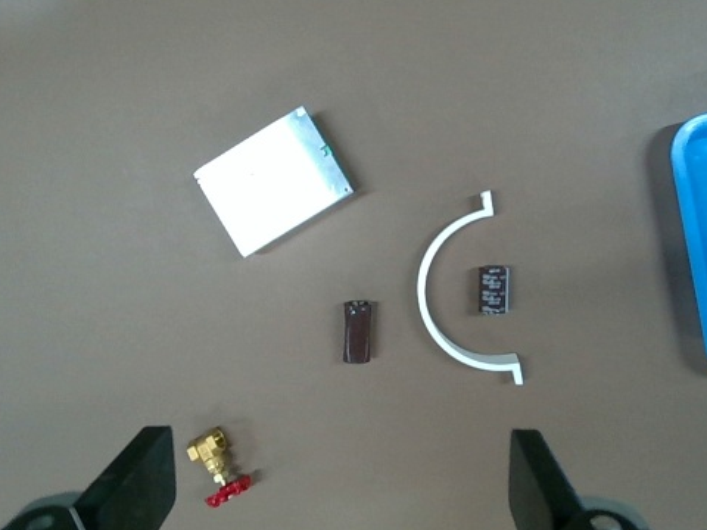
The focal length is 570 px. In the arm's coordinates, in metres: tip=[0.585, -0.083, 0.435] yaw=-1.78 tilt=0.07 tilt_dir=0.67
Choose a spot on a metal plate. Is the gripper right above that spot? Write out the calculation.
Metal plate: pixel (273, 180)
Going straight down, the gripper lands at: (392, 286)
Offset right in the picture ≈ -0.115 m
Offset up in the picture ≈ 0.112 m
Picture right, in the arm's axes = (cos(yaw), sin(yaw)) = (cos(-1.78), sin(-1.78)) = (-0.208, -0.978)
Picture up, in the arm's axes = (-sin(yaw), cos(yaw)) = (0.978, -0.208)
Move = offset right * picture right + offset up * picture up = -0.115 * (-0.208, -0.978) + 0.112 * (0.978, -0.208) = (0.133, 0.089) m
Goal = tip + move = (0.585, -0.083) + (0.133, 0.089) = (0.718, 0.006) m
Length of the move = sqrt(0.133^2 + 0.089^2) = 0.160 m
Lined up (within 0.02 m)? 0.160 >= 0.02, so no
